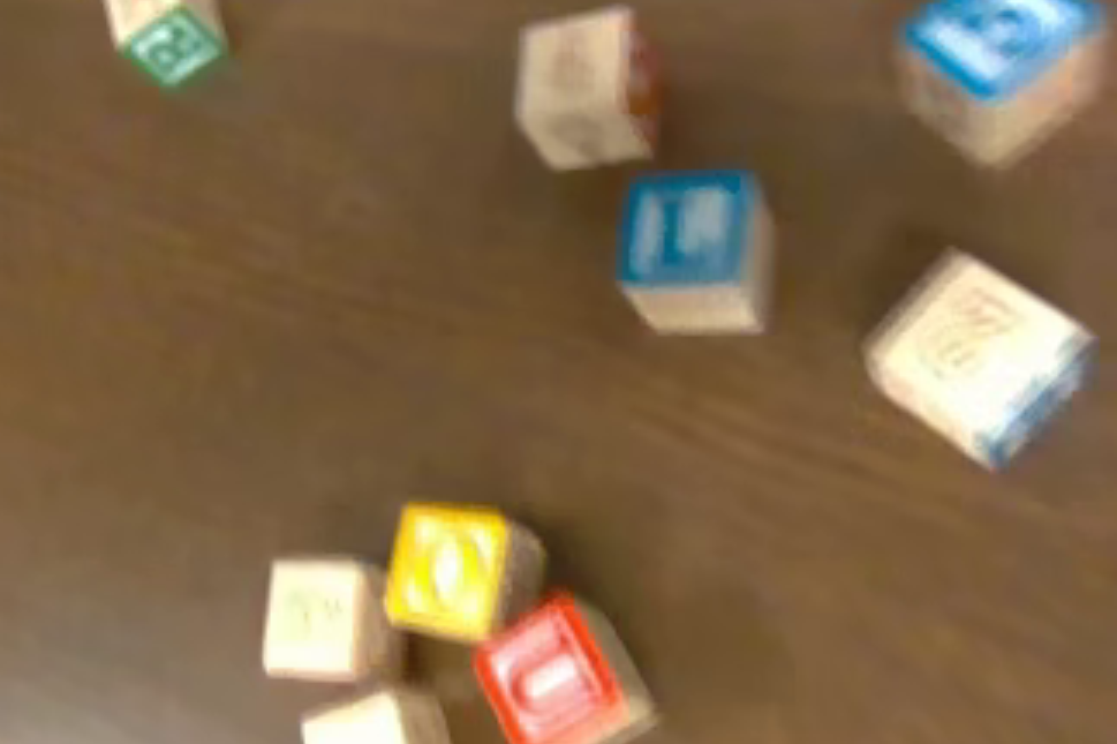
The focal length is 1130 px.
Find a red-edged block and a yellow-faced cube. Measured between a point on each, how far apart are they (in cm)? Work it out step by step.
Red-edged block: pixel (565, 690), depth ≈ 27.6 cm
Yellow-faced cube: pixel (465, 555), depth ≈ 29.7 cm
Gap across the image ≈ 4.0 cm
Depth gap = 29.7 - 27.6 = 2.1 cm
Straight-line distance = √(gap across the image² + depth gap²) = √(4.0² + 2.1²) = 4.5 cm
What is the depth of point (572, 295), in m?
0.335
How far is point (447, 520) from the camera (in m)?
0.301
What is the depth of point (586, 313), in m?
0.331
